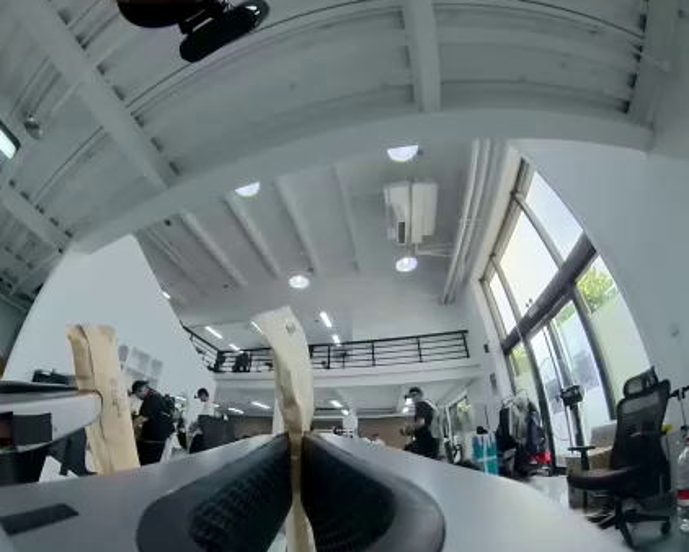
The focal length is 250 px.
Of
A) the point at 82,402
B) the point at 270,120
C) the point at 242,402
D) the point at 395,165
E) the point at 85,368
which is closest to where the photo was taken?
the point at 82,402

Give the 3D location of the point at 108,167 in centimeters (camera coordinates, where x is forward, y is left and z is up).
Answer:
(141.2, 183.5, 98.1)

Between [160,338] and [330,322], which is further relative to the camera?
[330,322]

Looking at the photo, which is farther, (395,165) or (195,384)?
(395,165)

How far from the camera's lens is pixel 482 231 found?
15.312 feet

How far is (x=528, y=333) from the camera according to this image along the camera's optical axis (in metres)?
3.871

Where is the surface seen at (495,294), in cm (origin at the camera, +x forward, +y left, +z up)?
(518.8, -334.4, -32.6)

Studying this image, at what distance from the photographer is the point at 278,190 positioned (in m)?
5.052

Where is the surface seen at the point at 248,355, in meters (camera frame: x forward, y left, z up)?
(6.542, 2.759, -2.281)

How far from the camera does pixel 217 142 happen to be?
1503 millimetres

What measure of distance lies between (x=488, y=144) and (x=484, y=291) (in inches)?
126.04

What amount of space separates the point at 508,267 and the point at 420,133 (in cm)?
427.6

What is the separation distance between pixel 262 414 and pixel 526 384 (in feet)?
21.092

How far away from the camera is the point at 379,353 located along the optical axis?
5.902 metres

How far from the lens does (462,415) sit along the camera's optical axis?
5.257 metres

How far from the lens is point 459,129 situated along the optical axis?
1350 millimetres

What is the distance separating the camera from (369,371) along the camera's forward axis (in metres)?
5.620

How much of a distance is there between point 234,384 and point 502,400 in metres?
6.410

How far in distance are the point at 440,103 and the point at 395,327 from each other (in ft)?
17.696

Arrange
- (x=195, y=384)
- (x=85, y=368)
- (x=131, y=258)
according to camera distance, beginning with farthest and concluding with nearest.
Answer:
(x=195, y=384)
(x=131, y=258)
(x=85, y=368)

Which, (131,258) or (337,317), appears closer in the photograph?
(131,258)

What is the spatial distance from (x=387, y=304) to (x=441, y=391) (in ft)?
8.883

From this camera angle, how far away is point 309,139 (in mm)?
1367
